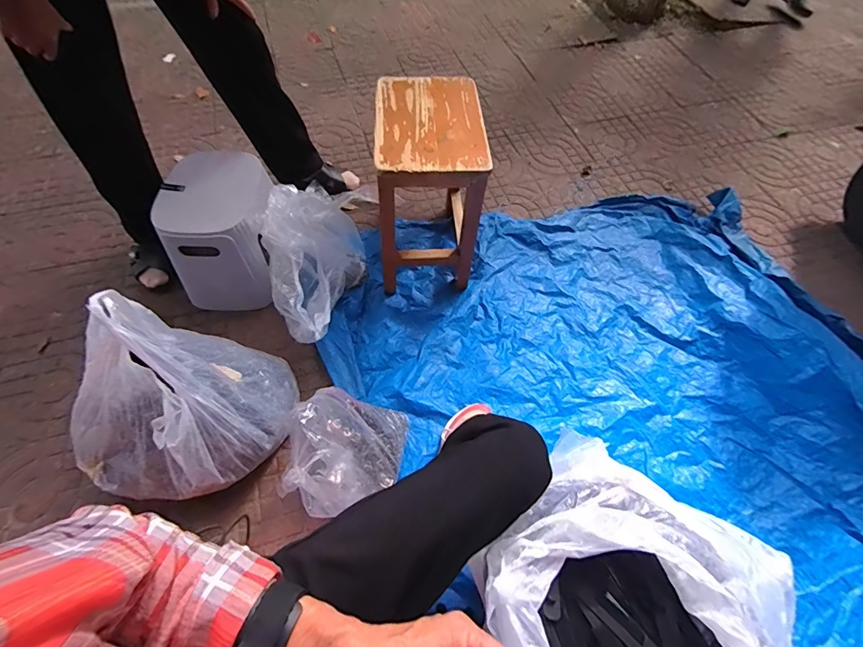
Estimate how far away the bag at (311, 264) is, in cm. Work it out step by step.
Edges: (315, 186), (315, 343)
True size ≈ 36.0 cm
Size in pixels = 343 − 186 = 157 px
Focal length ≈ 410 px
Depth = focal length × true size ÷ size in pixels = 410 × 36.0 ÷ 157 = 94.0 cm
